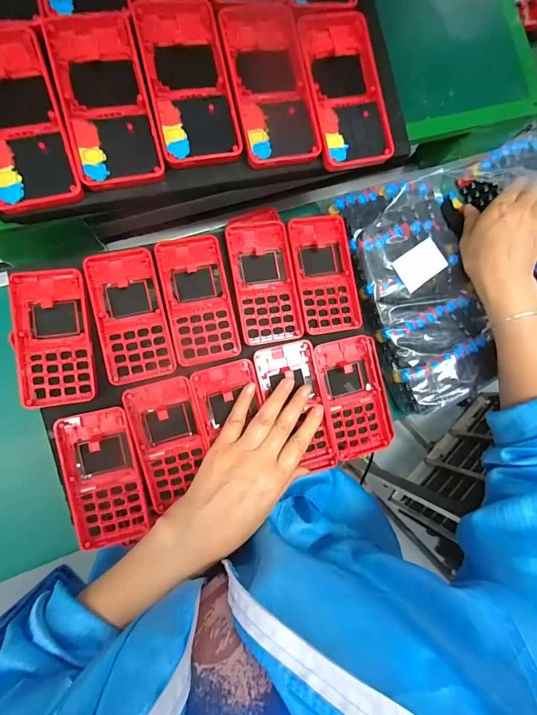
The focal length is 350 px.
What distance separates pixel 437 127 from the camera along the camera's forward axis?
14.84 inches

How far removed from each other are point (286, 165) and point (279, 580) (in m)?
0.330

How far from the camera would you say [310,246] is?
383 millimetres

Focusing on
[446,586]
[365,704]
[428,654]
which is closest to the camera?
[365,704]

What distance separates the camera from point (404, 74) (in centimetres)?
37.4

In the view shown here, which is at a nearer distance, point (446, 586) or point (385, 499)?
point (446, 586)

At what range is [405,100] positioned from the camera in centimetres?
37.3

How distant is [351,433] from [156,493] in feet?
0.681

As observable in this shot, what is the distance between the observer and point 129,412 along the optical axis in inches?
12.80

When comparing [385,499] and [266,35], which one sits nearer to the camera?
[266,35]

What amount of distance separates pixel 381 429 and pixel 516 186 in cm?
33.9

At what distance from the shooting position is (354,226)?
417 mm

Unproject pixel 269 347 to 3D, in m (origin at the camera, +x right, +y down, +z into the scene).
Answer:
(0.000, -0.009, 0.354)

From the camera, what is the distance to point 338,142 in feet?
0.996

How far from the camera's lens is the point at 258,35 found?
0.976 ft

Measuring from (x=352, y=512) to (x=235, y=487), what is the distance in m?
0.230

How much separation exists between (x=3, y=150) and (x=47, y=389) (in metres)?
0.193

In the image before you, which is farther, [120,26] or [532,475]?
[532,475]

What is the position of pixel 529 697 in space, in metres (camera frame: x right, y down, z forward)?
(0.142, 0.186, 0.191)

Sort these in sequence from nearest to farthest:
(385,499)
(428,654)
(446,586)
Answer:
(428,654)
(446,586)
(385,499)

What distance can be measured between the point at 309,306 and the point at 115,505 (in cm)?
27.0

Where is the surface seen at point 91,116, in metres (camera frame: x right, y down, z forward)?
(-0.135, -0.184, 0.271)

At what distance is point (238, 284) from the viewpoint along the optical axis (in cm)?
35.5
